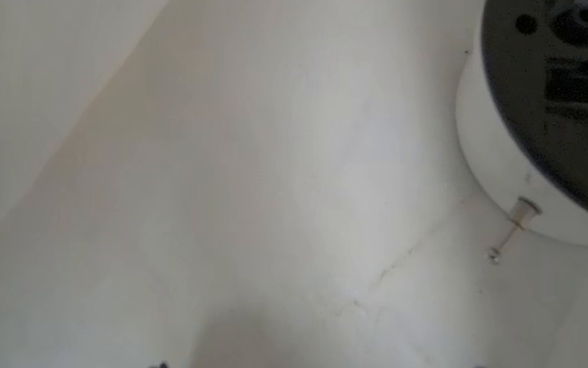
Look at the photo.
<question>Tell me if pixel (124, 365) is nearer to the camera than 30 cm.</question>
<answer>Yes</answer>
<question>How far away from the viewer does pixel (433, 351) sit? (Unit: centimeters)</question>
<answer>13 cm</answer>
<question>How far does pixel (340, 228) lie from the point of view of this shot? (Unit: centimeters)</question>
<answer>14 cm</answer>
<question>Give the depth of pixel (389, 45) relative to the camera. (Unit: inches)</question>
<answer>6 in</answer>
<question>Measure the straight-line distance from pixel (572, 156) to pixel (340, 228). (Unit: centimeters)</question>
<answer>7 cm</answer>
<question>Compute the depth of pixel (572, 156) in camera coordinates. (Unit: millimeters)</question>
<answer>94 mm</answer>
